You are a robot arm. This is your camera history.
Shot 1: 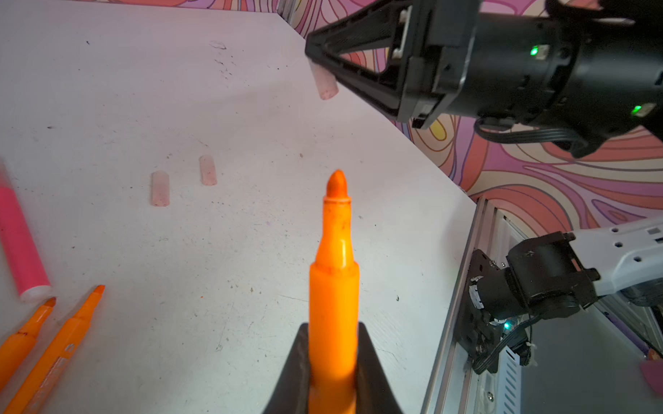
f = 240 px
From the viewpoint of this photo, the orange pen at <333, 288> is 0.071 metres away.
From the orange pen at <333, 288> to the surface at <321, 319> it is 0.010 metres.
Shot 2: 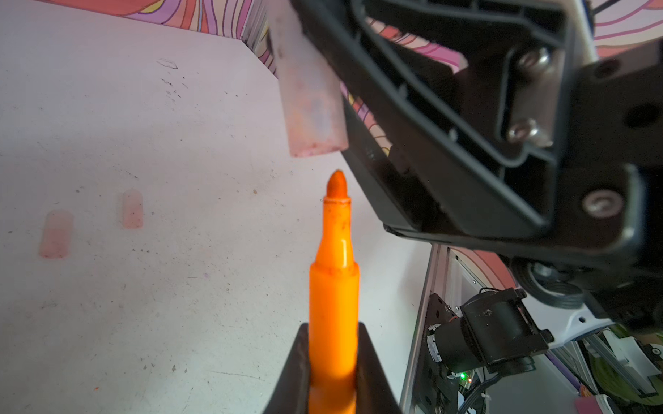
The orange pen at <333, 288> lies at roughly 0.070 metres from the camera.
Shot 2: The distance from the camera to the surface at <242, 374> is 0.230 metres.
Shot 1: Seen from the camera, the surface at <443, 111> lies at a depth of 0.152 metres.
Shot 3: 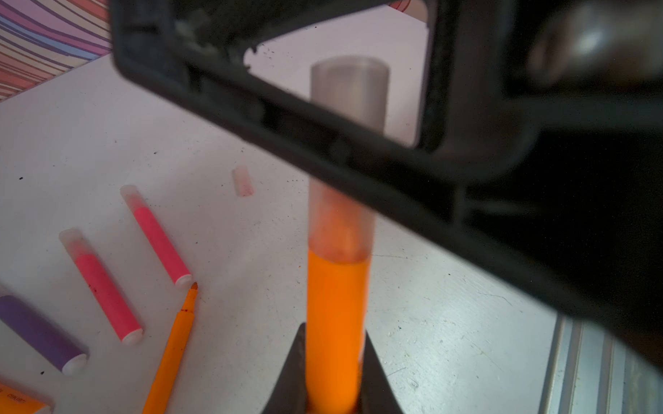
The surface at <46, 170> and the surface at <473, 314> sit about 0.506 metres from each other.
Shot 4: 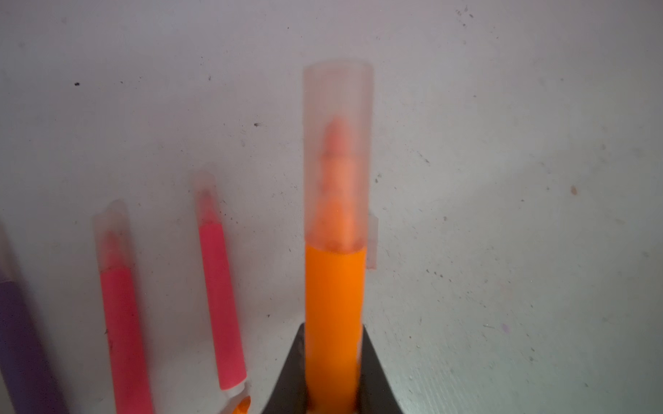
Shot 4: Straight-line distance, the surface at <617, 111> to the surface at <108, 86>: 0.478 metres.
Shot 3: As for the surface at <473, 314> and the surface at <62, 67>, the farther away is the surface at <62, 67>.
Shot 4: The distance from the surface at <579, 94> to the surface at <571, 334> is 0.222 metres.
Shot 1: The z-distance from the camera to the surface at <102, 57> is 0.324 metres.
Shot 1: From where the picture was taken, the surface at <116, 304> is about 0.205 metres away.
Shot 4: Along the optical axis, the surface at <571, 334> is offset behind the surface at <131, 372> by 0.050 metres.
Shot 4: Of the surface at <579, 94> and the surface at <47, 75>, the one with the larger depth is the surface at <579, 94>.
